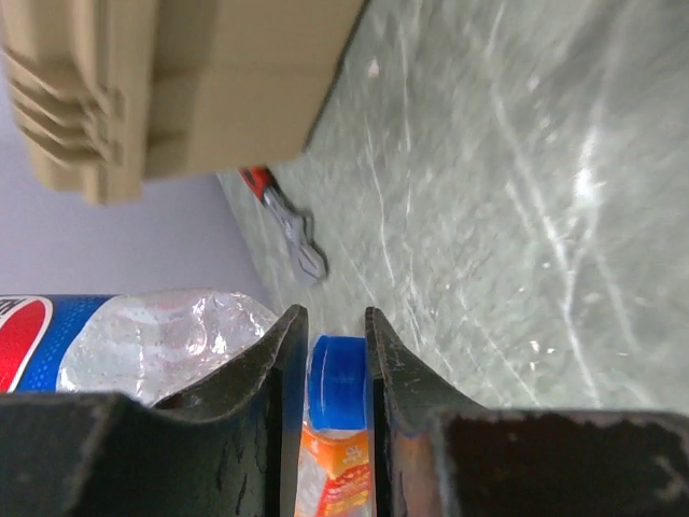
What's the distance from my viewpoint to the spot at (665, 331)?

Maybe 20.5 centimeters.

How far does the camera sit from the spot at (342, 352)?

13.9 centimeters from the camera.

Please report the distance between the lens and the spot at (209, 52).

Its depth is about 29.2 centimeters.

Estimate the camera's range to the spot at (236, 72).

It's about 31.6 centimeters away.

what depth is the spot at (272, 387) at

I'd estimate 8.7 centimeters.

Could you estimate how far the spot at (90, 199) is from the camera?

Looks like 33.5 centimeters.

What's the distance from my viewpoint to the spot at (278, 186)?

The depth is 49.9 centimeters.

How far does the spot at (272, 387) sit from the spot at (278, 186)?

Just about 42.8 centimeters.

